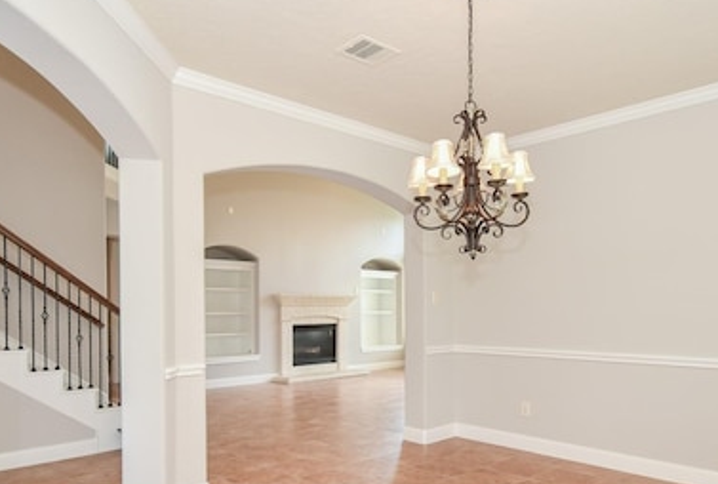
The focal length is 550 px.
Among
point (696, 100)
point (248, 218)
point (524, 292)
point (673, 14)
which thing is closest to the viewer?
point (673, 14)

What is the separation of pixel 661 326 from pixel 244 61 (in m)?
3.51

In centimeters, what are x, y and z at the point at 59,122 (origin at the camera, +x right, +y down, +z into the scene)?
(-289, -111, 579)

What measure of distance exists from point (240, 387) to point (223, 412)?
6.72 ft

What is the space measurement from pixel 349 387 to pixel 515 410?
4.28 m

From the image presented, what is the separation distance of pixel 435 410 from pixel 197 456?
2.39m

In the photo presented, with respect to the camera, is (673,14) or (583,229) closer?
(673,14)

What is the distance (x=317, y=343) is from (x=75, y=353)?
5094 mm

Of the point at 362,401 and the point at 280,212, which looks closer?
the point at 362,401

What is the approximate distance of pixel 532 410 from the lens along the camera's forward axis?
4.70 m

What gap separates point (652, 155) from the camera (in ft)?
13.7

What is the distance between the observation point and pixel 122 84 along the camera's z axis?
307 cm

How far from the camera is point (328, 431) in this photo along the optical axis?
561cm

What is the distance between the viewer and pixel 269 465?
4.42 metres

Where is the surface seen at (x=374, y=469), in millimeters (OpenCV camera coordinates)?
(128, 1854, 4241)

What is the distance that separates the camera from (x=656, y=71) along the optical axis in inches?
142

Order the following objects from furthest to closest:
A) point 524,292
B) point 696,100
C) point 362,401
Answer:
1. point 362,401
2. point 524,292
3. point 696,100

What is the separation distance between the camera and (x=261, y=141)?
165 inches

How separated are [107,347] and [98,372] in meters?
0.28

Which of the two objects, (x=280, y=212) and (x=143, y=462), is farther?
(x=280, y=212)

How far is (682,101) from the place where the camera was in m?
3.99

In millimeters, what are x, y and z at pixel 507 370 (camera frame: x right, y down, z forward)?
(1411, 1227, 4955)

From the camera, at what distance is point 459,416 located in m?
5.31
